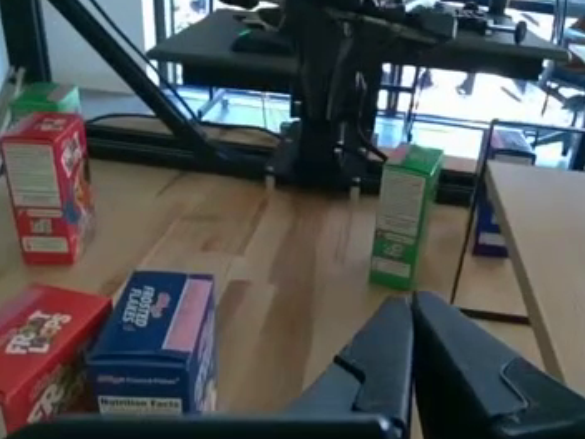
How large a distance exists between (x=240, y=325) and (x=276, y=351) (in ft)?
0.141

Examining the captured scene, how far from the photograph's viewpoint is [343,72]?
0.603m

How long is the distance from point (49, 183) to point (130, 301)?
0.809ft

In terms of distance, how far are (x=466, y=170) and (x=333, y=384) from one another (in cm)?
75.2

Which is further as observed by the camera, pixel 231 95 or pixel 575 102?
pixel 575 102

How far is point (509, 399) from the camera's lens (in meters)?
0.060

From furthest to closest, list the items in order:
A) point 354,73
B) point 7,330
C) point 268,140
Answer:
1. point 268,140
2. point 354,73
3. point 7,330

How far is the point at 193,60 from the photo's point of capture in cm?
103.7

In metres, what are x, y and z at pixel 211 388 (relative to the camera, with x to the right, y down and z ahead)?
(-0.044, 0.095, 0.311)

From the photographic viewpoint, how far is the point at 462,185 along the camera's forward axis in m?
0.693

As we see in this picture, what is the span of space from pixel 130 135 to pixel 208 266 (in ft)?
1.059

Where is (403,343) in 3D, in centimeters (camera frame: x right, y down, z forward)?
(1.6, 1.8, 7.8)

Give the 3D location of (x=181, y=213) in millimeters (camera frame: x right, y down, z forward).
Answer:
(-119, -6, 618)

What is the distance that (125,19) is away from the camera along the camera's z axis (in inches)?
144.17

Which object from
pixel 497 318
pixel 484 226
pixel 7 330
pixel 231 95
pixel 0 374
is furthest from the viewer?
pixel 231 95

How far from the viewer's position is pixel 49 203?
48.7cm

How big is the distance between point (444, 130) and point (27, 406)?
3.255 meters

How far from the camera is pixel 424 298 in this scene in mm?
97

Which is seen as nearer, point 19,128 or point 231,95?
point 19,128

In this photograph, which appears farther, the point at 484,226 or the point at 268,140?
the point at 268,140

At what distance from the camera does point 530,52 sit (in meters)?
0.927

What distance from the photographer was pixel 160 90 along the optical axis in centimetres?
69.8

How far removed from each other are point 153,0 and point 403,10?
3667 millimetres
